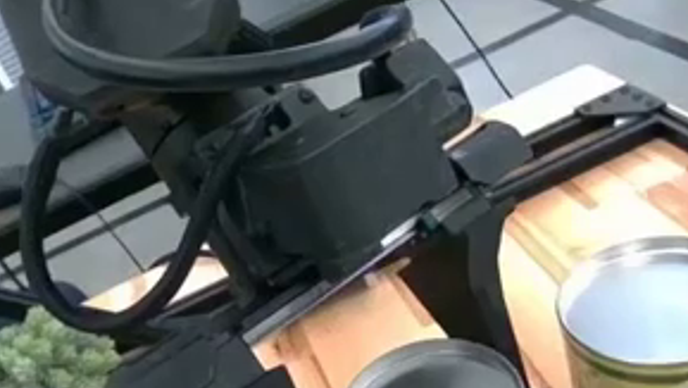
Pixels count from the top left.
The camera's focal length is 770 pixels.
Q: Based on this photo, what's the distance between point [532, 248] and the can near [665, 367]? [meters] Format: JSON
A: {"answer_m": 0.443}
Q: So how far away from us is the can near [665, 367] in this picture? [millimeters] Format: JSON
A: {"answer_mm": 262}
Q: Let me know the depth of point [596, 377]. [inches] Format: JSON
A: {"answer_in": 11.0}
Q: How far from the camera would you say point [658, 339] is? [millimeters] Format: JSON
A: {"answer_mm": 270}
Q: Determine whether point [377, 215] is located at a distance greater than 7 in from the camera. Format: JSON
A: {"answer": true}
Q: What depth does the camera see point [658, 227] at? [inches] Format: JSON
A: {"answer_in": 26.6}
